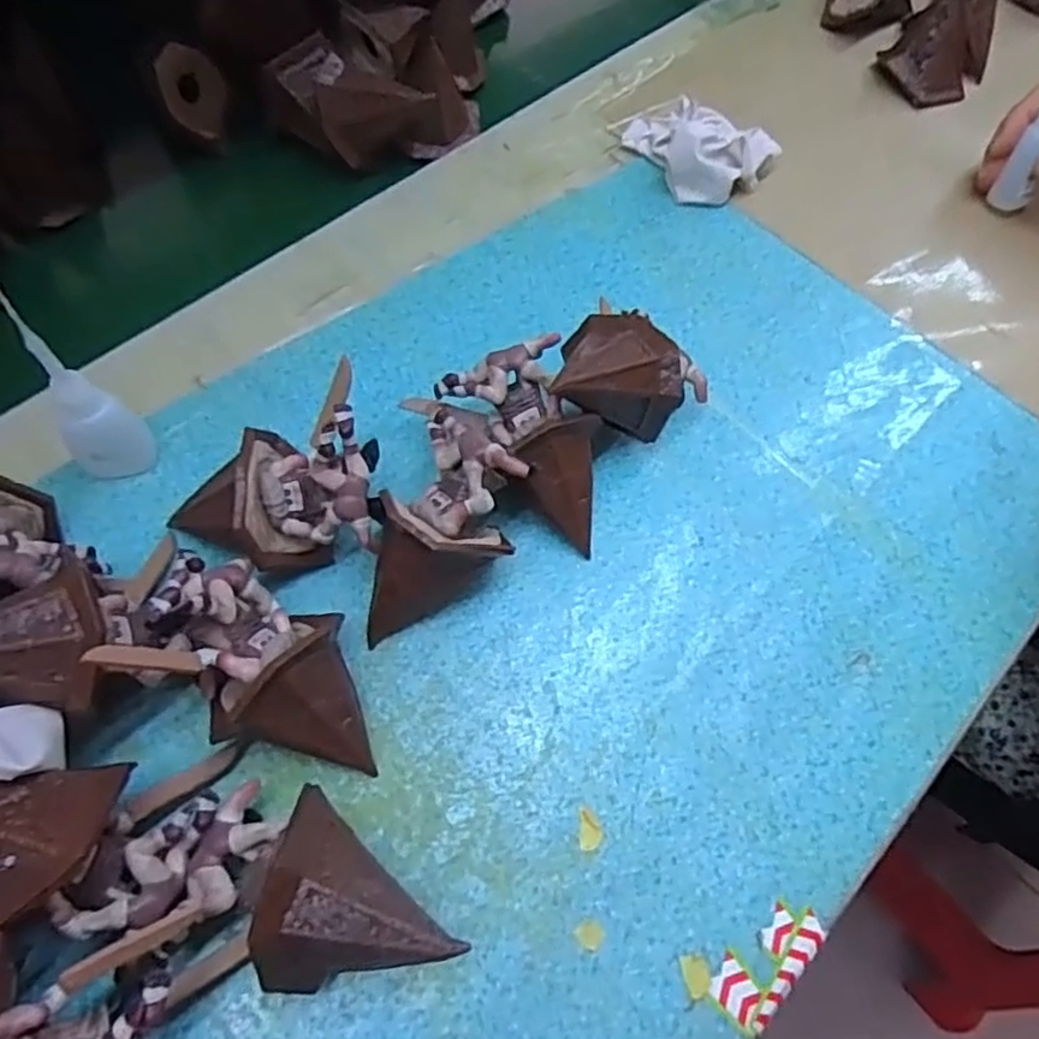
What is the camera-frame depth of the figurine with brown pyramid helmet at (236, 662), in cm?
31.0
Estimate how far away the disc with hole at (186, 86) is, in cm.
47.5
